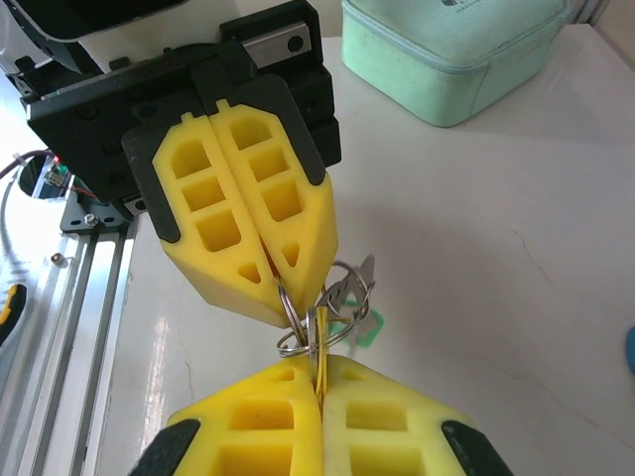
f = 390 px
Is it more than 2.9 in from the camera to point (233,71)? (Y/N)
Answer:
Y
Is it more than 7 in from the camera to point (560,204)? (Y/N)
Answer:
Y
Is it more than 10 in from the camera to point (183,137)? (Y/N)
Answer:
N
Is it more than 12 in from the camera to point (556,200)? (Y/N)
Answer:
Y
